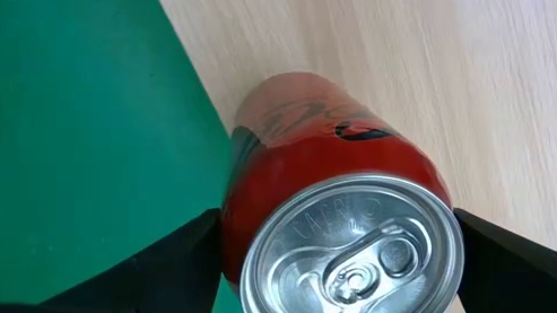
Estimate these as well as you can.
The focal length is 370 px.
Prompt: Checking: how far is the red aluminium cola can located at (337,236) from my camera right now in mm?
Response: 80

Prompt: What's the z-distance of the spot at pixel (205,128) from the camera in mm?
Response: 242

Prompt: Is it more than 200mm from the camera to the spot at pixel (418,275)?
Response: No.

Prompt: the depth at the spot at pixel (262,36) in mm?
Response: 184

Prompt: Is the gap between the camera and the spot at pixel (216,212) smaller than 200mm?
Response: Yes.

